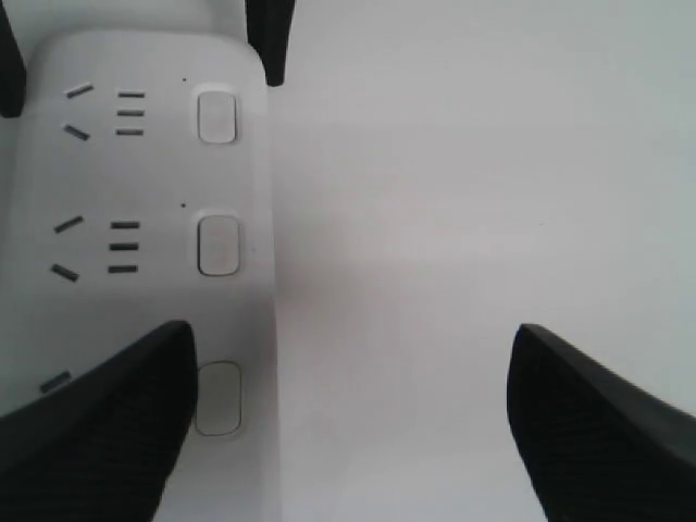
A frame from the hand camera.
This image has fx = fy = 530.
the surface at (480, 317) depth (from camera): 7.5 inches.
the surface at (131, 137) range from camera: 6.3 inches.
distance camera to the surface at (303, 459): 6.5 inches.
